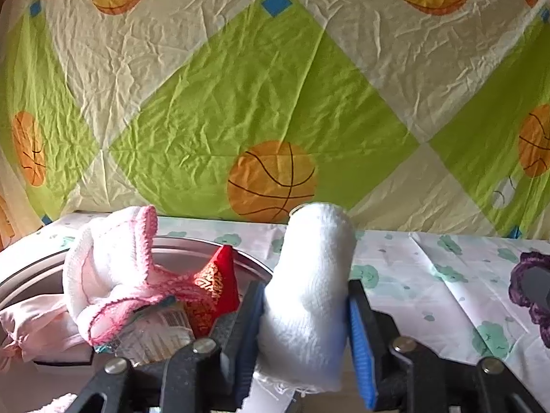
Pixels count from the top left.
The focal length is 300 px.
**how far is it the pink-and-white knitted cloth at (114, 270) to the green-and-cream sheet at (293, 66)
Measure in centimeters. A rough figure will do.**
37 centimeters

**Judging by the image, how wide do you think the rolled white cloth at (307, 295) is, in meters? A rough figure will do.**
0.03 meters

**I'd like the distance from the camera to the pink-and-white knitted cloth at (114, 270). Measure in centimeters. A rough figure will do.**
17 centimeters

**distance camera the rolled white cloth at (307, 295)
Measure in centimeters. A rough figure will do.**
10 centimeters

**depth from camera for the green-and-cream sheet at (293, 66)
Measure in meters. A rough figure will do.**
0.41 meters

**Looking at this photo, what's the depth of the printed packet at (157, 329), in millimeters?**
154 millimeters

